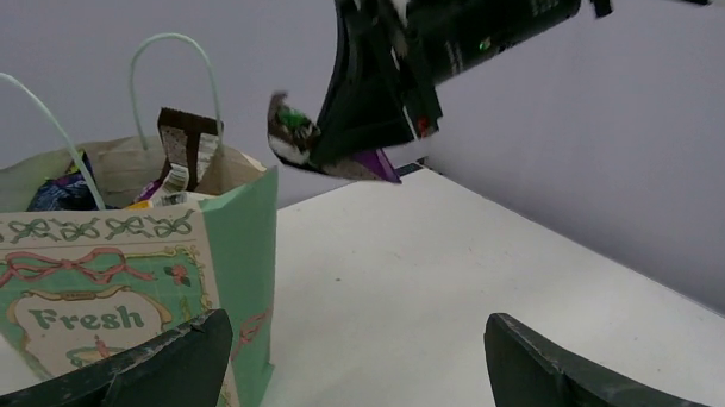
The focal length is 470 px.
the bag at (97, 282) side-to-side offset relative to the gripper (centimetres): left 21
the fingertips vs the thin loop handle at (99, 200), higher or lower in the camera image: lower
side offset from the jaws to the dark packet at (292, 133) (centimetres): left 5
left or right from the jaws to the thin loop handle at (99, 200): left
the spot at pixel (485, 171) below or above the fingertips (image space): above
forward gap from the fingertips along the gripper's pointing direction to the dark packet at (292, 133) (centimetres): 20
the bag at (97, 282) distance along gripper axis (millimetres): 138
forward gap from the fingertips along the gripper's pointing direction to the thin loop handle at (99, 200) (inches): 6
